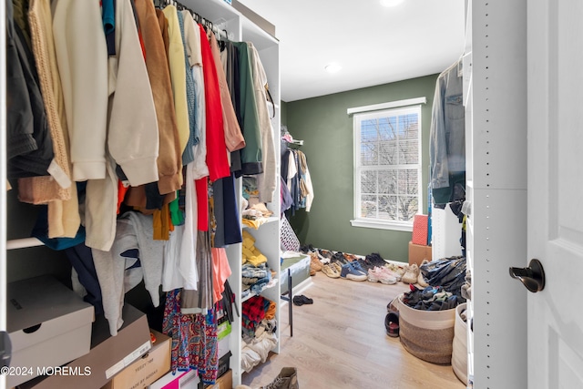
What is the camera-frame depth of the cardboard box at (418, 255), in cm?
308.8
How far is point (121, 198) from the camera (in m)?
0.829
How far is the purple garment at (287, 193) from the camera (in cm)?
273.2
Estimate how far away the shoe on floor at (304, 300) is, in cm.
251.8
